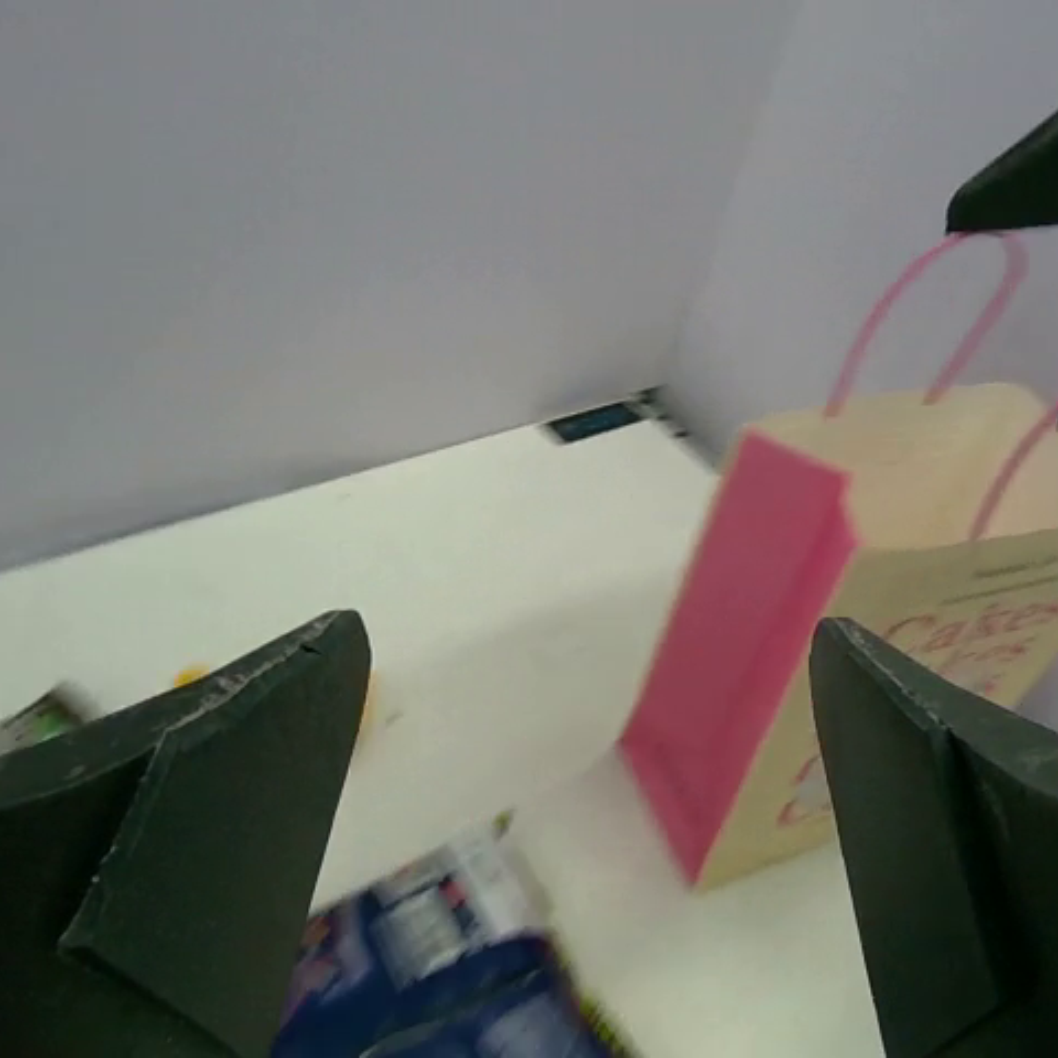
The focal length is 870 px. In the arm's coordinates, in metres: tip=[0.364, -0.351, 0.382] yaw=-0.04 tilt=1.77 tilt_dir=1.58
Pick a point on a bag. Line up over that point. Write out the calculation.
Bag: at (988, 616)
Going straight down, the gripper lands: below the image
Gap right in the image ≈ 0.223 m
Gap up in the image ≈ 0.196 m
Image right, in the arm's axes = (cos(yaw), sin(yaw)) = (cos(-0.04), sin(-0.04)) = (0.999, -0.040)
Image up, in the arm's axes = (-sin(yaw), cos(yaw)) = (0.040, 0.999)
Move = gap right × image right + gap up × image up = 0.223 × (0.999, -0.040) + 0.196 × (0.040, 0.999) = (0.231, 0.187) m
New position = tip + move = (0.364, -0.351) + (0.231, 0.187) = (0.595, -0.164) m
Length of the move = √(0.231² + 0.187²) = 0.297 m
Already lined up (within 0.02 m)? 0.297 ≥ 0.02, so no
